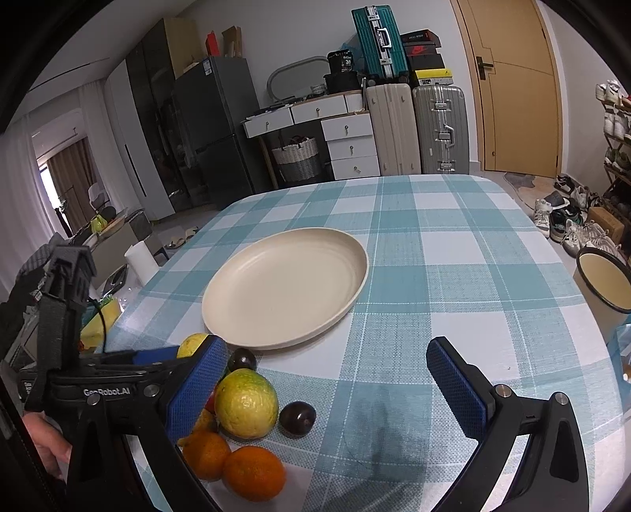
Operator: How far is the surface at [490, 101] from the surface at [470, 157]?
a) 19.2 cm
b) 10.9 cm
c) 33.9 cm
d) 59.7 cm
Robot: d)
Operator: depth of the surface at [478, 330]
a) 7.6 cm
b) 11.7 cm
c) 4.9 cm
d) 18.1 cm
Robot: d)
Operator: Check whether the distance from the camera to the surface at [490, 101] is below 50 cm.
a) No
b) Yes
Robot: a)
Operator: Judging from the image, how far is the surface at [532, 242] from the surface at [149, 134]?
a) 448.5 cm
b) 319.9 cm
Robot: b)
